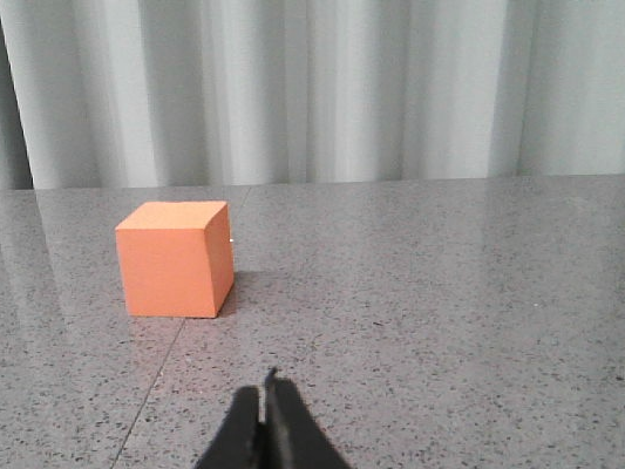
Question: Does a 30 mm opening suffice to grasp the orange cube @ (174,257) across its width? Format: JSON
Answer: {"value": false}

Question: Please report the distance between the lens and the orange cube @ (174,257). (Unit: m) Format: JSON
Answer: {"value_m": 0.365}

